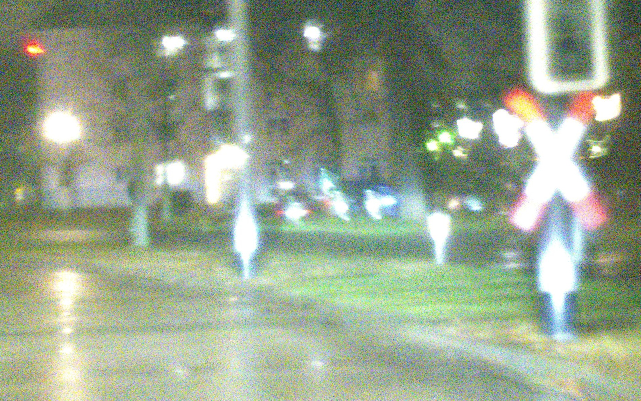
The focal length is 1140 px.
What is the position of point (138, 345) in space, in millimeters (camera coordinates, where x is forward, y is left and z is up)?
(11058, 1745, -1425)

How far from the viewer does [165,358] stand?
32.7 feet

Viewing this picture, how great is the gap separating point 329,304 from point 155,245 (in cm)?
1141

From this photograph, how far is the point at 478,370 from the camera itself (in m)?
9.55

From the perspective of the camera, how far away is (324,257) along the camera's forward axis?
21.7 meters

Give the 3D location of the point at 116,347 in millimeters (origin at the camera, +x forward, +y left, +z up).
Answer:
(10939, 1933, -1429)

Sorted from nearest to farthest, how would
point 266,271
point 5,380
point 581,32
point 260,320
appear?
1. point 5,380
2. point 260,320
3. point 266,271
4. point 581,32

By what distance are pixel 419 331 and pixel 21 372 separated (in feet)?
13.3

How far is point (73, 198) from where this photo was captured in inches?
2788

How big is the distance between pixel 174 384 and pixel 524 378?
9.82 feet

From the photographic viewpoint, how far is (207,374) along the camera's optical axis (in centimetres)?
926

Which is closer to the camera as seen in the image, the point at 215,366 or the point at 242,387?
the point at 242,387

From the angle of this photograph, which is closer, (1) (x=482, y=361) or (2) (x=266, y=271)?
(1) (x=482, y=361)

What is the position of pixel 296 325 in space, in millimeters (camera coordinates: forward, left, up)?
(12295, 230, -1379)

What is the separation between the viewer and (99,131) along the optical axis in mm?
74056

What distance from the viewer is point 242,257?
22.2m

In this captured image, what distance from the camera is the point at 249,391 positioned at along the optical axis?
8.50 meters

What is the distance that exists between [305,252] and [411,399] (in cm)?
1556

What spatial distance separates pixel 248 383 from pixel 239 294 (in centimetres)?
714

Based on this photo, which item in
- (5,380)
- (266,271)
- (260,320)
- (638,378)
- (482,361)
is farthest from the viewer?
(266,271)

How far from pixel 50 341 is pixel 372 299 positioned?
4.66 metres

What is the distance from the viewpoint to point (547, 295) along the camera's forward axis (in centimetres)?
1497
